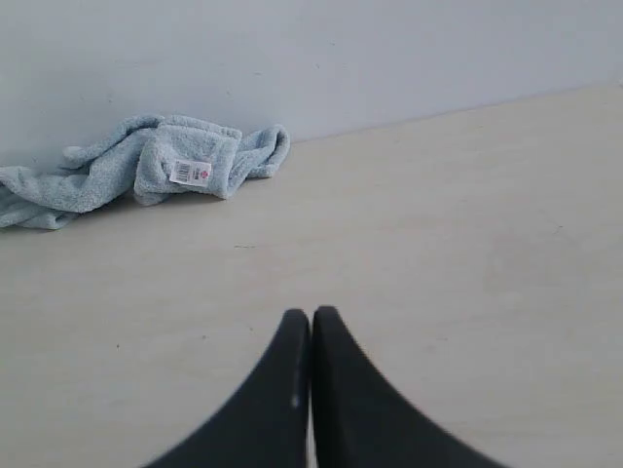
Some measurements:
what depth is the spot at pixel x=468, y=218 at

45.1 cm.

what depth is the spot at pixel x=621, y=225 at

40.7 cm.

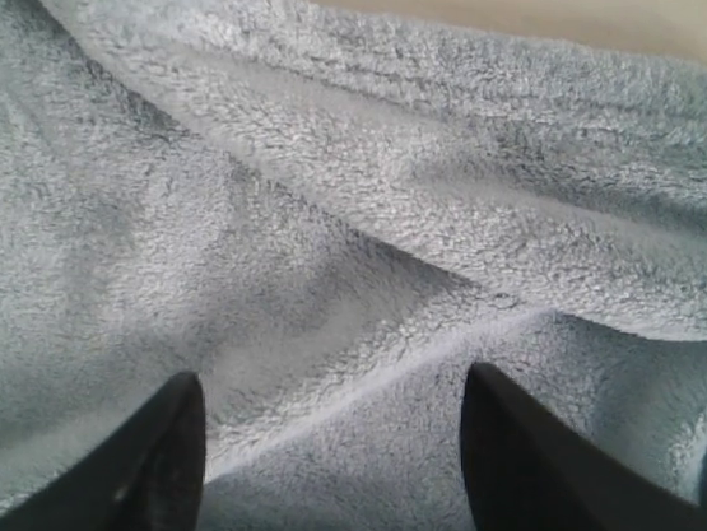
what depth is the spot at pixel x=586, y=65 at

17.4 cm.

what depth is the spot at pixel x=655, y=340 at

18.7 cm.

